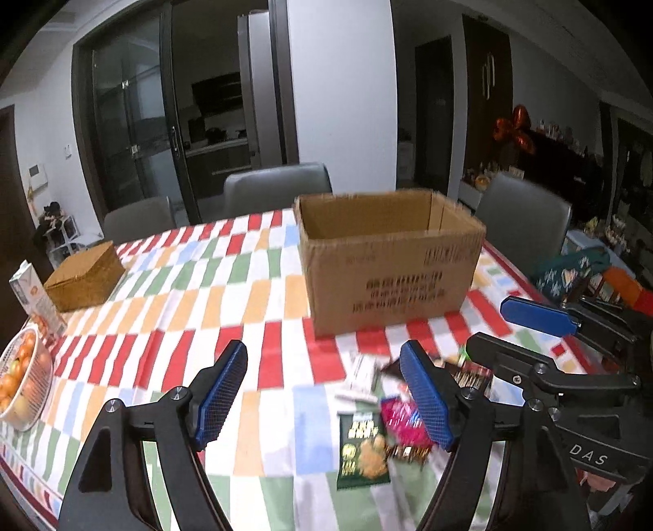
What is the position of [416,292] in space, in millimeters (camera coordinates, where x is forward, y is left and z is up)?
(314, -123, -19)

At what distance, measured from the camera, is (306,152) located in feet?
4.36

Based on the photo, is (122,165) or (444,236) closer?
(444,236)

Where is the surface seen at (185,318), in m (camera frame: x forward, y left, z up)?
(0.393, 0.244, -0.072)

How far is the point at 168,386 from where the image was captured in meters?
0.28

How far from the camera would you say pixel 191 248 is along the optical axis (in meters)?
0.60

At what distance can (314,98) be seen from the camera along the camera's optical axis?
1.14 m

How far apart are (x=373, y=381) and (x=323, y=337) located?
4.15 inches

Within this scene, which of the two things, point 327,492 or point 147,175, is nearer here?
point 327,492

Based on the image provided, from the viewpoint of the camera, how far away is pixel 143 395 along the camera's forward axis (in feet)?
0.87

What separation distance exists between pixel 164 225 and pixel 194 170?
9.632 ft

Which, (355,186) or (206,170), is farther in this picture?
(206,170)

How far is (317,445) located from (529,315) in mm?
236

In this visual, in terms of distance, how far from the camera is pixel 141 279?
50.3 cm

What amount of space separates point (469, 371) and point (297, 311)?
268 millimetres

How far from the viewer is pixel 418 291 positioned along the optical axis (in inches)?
12.28

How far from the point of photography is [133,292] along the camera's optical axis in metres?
0.46

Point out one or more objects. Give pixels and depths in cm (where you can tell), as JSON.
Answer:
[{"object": "woven box", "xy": [84, 282]}, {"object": "striped tablecloth", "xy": [196, 286], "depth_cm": 46.5}, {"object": "pink packet", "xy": [402, 421], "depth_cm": 21.0}, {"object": "carton", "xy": [35, 296]}, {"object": "open cardboard box", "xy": [388, 262], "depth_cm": 27.6}, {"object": "green packet", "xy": [363, 449], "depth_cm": 21.0}]
